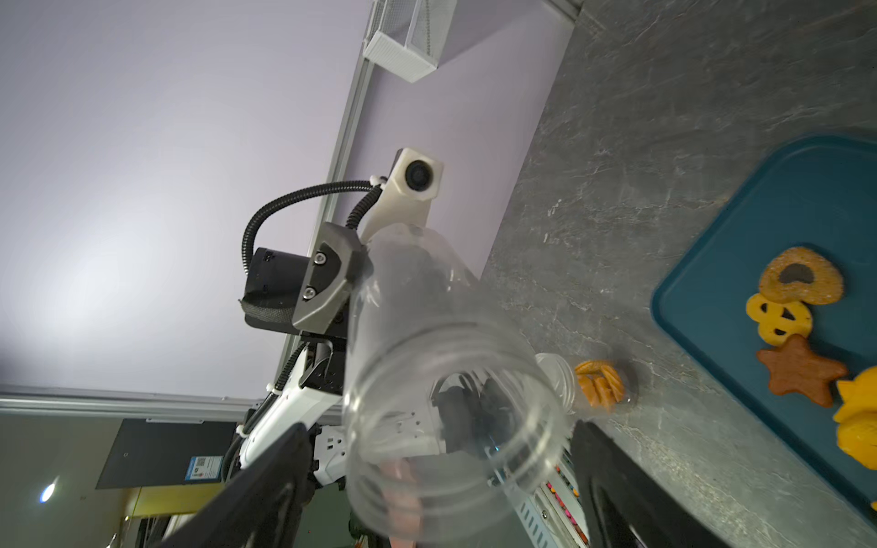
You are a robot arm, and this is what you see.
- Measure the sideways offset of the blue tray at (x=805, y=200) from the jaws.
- 0.339 meters to the right.
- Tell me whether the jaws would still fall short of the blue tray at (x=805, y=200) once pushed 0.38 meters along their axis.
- No.
